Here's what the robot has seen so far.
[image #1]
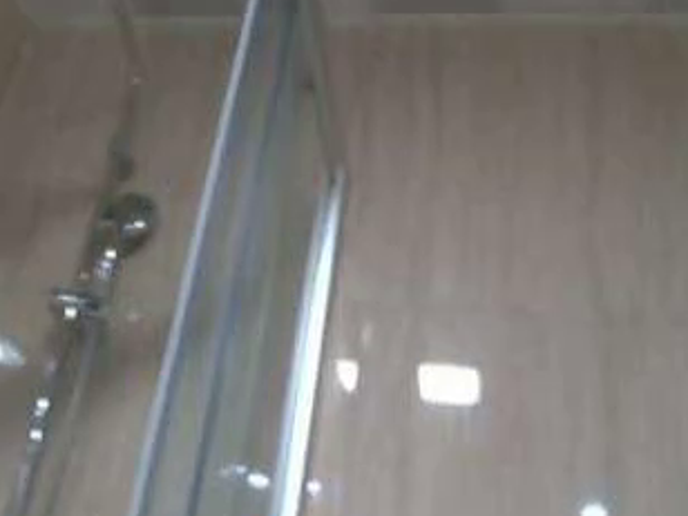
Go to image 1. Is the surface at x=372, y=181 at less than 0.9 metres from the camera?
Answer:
no
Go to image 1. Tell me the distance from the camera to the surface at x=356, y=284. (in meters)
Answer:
approximately 1.38 metres
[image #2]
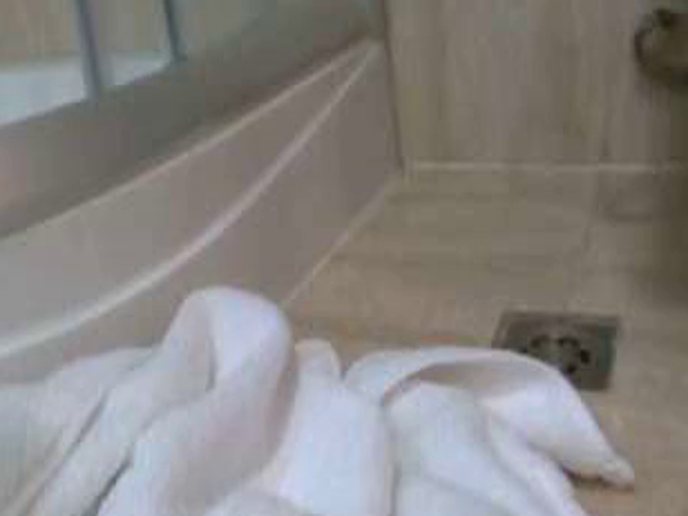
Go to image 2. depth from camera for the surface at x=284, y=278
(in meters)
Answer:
approximately 0.72 metres
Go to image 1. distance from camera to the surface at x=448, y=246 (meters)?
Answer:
approximately 1.39 metres
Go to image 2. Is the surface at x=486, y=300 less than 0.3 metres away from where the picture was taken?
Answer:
no
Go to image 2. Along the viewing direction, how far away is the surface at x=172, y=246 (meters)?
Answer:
approximately 0.59 metres
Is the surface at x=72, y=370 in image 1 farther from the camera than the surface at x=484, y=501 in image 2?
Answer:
yes
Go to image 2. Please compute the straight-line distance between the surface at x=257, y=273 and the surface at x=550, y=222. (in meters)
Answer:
approximately 0.31 metres
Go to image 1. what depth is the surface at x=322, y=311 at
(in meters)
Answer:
approximately 1.34 metres
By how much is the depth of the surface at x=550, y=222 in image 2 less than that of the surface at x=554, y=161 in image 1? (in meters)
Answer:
0.68 metres
